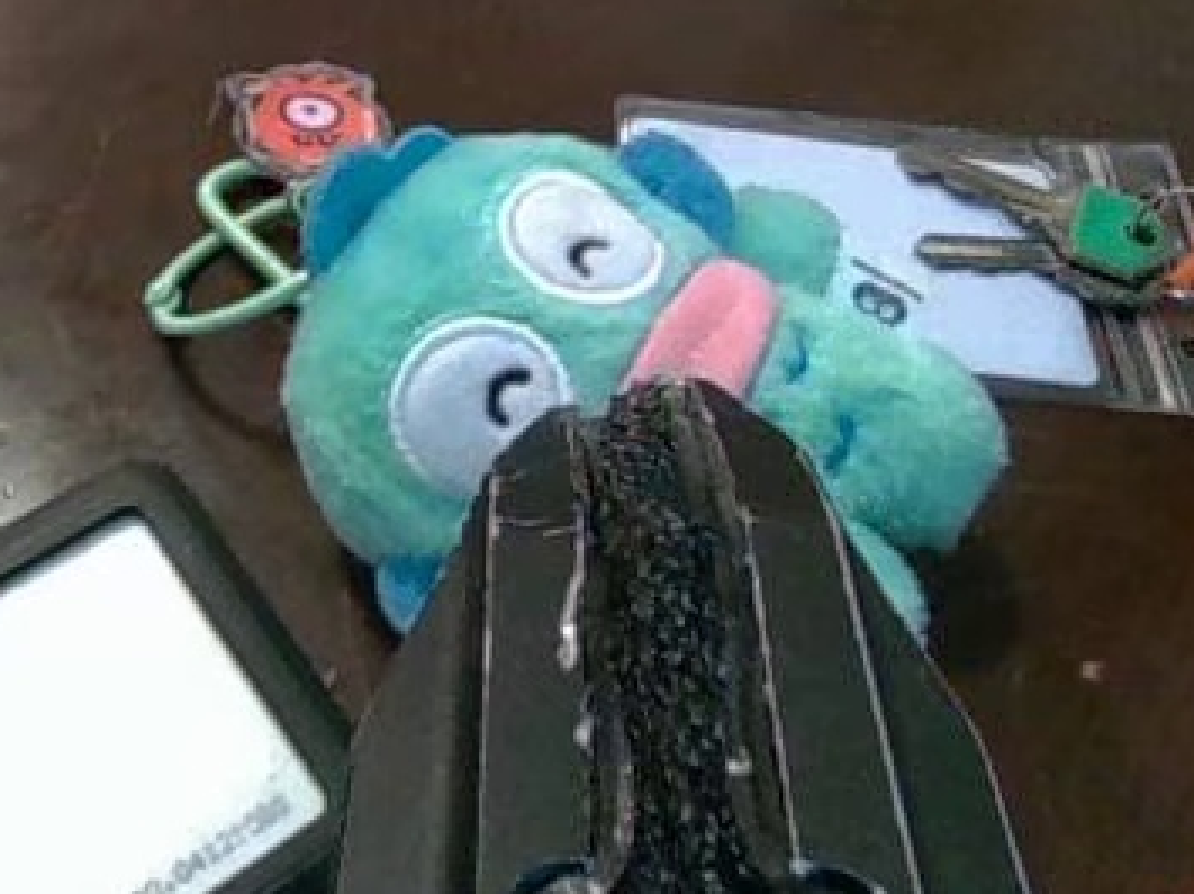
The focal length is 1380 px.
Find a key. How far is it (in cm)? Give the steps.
Position in the image: (1111, 231)
Opposite edges: (899, 152), (1176, 259)
Apparent span = sqrt((1176 - 899)^2 + (259 - 152)^2) = 297 px
Physical span ≈ 5.1 cm
Depth = focal length * physical span / apparent span = 1380 * 5.1 / 297 = 23.7 cm
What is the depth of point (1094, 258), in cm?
23.6
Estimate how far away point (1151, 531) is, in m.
0.213
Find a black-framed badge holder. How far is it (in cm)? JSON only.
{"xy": [32, 787], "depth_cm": 16.1}
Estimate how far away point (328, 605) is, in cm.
18.6
